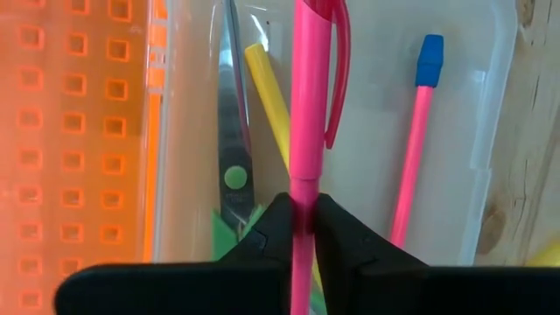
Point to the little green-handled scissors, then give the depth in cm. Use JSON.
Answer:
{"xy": [234, 187], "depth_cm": 12.9}

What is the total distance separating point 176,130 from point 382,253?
3.92 inches

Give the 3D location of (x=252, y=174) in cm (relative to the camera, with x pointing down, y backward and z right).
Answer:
(0.7, -13.1, -1.4)

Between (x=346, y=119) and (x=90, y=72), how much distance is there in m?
0.120

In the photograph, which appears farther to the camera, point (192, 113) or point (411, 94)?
point (411, 94)

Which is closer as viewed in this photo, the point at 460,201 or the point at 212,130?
the point at 212,130

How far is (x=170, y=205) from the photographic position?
5.14 inches

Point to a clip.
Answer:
(342, 77)

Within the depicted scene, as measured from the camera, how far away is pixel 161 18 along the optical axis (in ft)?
0.399

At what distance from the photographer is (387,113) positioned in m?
0.146

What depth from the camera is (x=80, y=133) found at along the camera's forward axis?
0.414 ft

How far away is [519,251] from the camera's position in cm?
17.4

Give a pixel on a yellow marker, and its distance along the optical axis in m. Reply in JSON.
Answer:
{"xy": [269, 97], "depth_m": 0.125}

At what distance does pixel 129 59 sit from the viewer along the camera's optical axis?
12.5 centimetres

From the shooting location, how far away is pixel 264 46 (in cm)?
12.6

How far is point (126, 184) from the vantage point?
0.434 feet

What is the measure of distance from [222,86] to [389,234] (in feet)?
0.387

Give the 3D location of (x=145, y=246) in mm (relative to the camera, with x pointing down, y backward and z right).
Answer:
(42, -137, -66)

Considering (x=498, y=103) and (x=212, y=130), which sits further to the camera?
(x=498, y=103)

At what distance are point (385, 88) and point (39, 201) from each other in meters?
0.173
